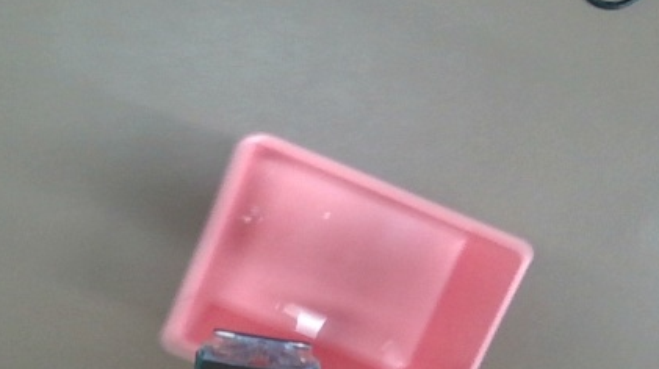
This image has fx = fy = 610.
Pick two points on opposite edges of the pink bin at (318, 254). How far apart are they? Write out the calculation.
Physical span ~ 14.5 cm
Opposite edges: (202, 236), (484, 352)
Apparent span = sqrt((484 - 202)**2 + (352 - 236)**2) = 305 px
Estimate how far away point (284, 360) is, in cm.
18.7
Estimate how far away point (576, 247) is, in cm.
35.1
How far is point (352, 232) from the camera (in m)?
0.346
